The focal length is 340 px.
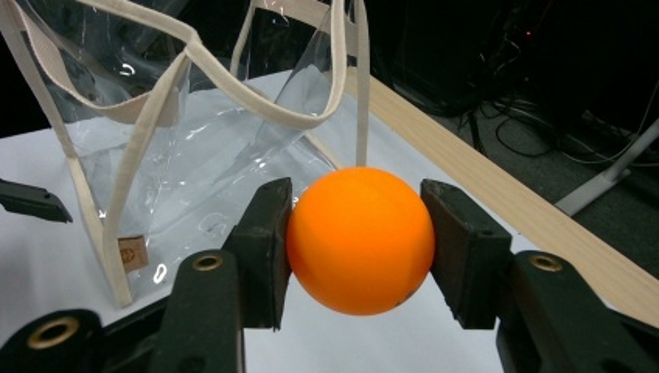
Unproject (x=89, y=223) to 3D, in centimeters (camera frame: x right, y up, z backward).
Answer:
(-21.8, -3.4, -30.5)

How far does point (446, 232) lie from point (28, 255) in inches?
14.01

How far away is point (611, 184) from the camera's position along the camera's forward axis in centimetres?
133.5

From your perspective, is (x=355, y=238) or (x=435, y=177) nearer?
(x=355, y=238)

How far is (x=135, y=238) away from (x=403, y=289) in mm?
235

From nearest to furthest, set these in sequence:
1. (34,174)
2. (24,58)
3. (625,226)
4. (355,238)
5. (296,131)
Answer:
(355,238)
(296,131)
(24,58)
(34,174)
(625,226)

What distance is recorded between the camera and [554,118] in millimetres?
1537

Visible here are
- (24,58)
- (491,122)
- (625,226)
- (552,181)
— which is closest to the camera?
(24,58)

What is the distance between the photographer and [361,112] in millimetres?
311

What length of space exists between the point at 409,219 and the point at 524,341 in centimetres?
3.5

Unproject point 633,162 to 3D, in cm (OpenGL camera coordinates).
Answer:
(120.6, 9.4, -132.9)

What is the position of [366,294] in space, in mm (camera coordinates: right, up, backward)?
(9, -26, -82)

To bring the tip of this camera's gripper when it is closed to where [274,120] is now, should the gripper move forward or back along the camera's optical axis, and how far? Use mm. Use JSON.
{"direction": "forward", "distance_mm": 63}

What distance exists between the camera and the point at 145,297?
0.272 m

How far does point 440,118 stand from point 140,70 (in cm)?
146.7

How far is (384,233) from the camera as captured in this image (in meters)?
0.082

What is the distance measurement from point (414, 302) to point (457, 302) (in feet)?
0.747

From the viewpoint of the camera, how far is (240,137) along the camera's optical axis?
0.422 meters

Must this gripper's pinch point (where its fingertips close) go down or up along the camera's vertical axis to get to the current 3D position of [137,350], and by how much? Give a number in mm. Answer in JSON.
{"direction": "down", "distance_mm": 24}

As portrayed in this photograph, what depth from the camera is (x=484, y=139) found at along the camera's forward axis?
60.48 inches

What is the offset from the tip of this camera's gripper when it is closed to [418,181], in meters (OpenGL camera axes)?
(0.096, 0.012, -0.283)

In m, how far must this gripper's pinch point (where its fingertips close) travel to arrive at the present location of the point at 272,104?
0.085

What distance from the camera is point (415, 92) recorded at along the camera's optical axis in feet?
5.576

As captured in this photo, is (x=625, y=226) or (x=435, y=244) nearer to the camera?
(x=435, y=244)

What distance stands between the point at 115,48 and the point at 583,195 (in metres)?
1.532

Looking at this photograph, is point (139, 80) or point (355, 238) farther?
point (139, 80)

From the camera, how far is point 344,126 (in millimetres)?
445
